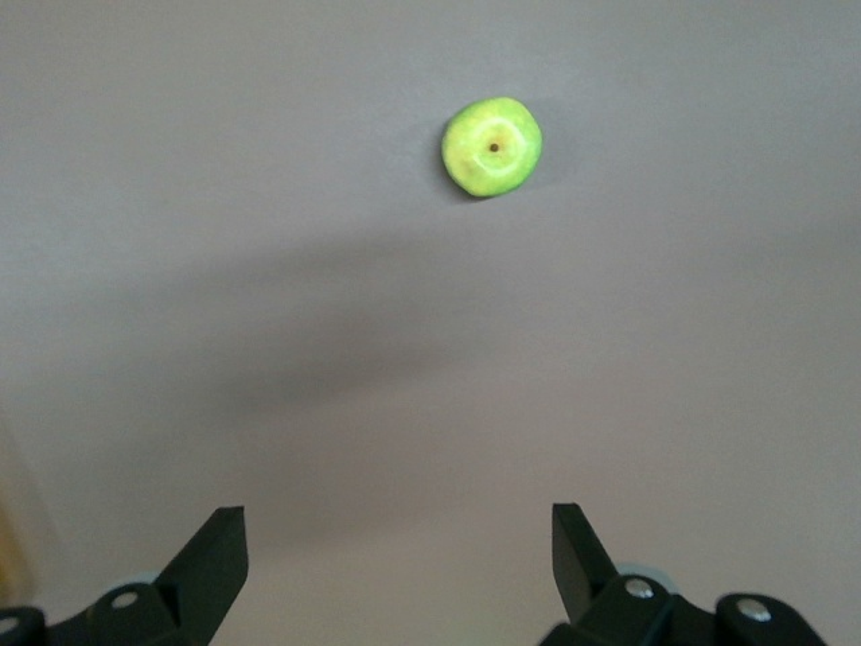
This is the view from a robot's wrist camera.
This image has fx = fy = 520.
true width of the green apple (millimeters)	78
